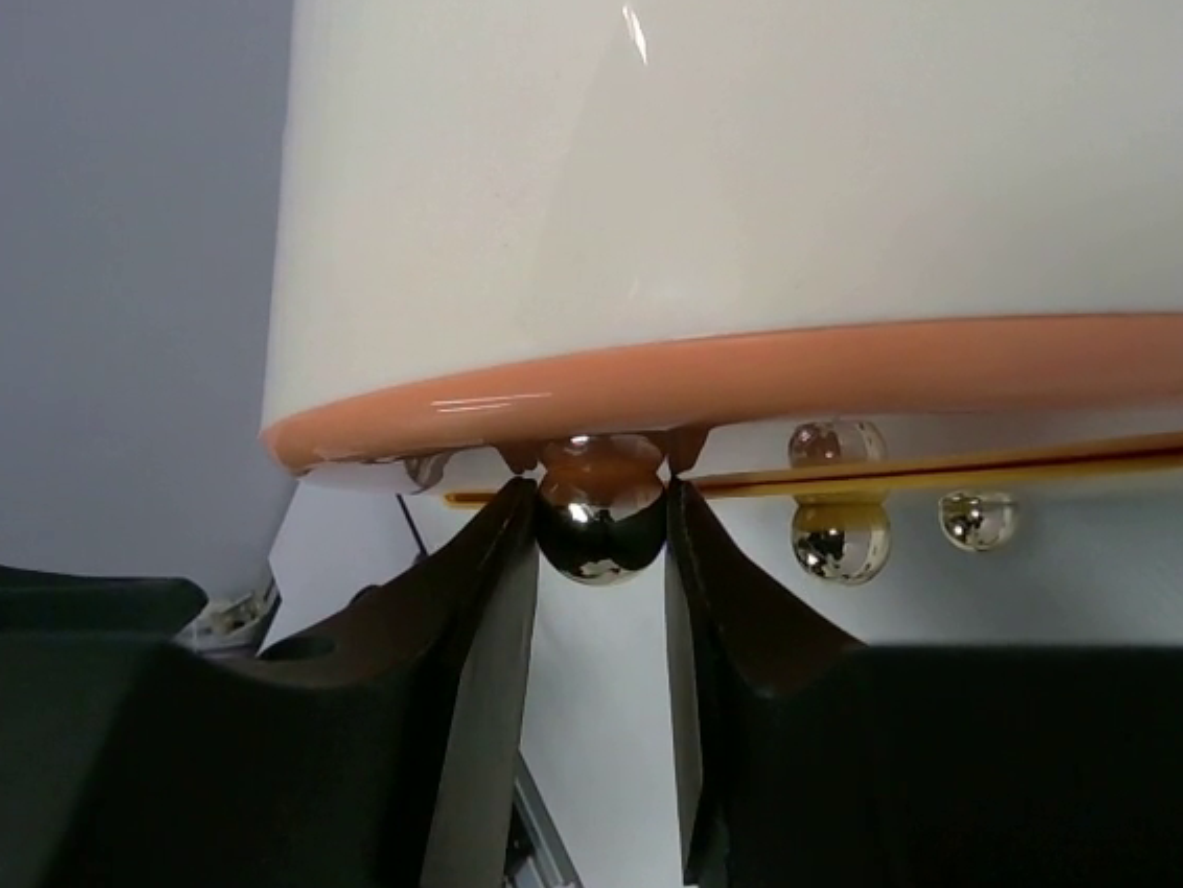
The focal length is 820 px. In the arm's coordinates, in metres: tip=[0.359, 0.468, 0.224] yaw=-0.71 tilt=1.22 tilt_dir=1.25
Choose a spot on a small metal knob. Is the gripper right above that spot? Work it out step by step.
Small metal knob: at (602, 492)
Spot straight below the gripper: (605, 500)
Gap right in the image ~ 0.017 m
Gap up in the image ~ 0.000 m
Image right, in the arm's axes = (cos(yaw), sin(yaw)) = (cos(-0.71), sin(-0.71)) = (0.758, -0.652)
Image up, in the arm's axes = (-sin(yaw), cos(yaw)) = (0.652, 0.758)
Move = gap right * image right + gap up * image up = 0.017 * (0.758, -0.652) + 0.000 * (0.652, 0.758) = (0.013, -0.011) m
Goal = tip + move = (0.359, 0.468) + (0.013, -0.011) = (0.372, 0.457) m
Length of the move = sqrt(0.013**2 + (-0.011)**2) = 0.017 m
Lined up (within 0.02 m)? 0.017 < 0.02, so yes
